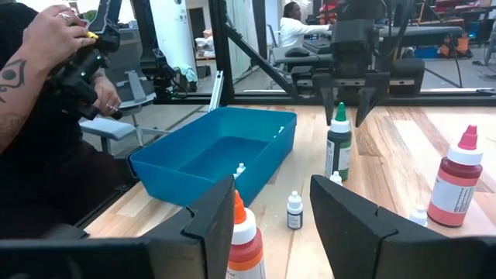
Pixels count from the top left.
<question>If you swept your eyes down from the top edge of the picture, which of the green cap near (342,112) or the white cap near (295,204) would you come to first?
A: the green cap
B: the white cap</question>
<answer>A</answer>
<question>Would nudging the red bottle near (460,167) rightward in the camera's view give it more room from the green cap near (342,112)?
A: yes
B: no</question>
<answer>A</answer>
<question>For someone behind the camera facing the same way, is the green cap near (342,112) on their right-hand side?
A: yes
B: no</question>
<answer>A</answer>
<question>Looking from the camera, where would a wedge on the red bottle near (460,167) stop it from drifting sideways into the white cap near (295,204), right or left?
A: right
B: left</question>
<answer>B</answer>
